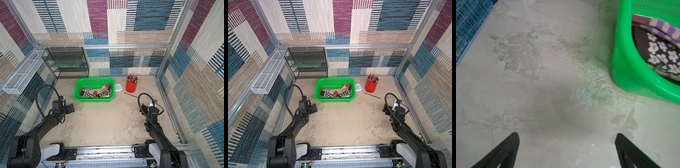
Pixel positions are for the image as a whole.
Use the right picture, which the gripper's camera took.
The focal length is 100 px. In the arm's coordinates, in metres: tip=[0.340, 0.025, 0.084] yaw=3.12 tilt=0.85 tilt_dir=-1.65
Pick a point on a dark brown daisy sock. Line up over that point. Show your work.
Dark brown daisy sock: pixel (669, 60)
Where the gripper would land: (567, 133)
Error right in the picture ~ 0.172 m
Error up in the picture ~ 0.107 m
Picture right, in the arm's axes = (cos(yaw), sin(yaw)) = (cos(3.12), sin(3.12)) = (-1.000, 0.022)
Picture up, in the arm's axes = (-sin(yaw), cos(yaw)) = (-0.022, -1.000)
Move = error right * picture right + error up * picture up = 0.172 * (-1.000, 0.022) + 0.107 * (-0.022, -1.000) = (-0.174, -0.103) m
Target = tip + move = (0.340, 0.025) + (-0.174, -0.103) = (0.166, -0.078) m
Length of the move = sqrt((-0.174)**2 + (-0.103)**2) = 0.202 m
Already lined up (within 0.02 m)? 0.202 >= 0.02, so no
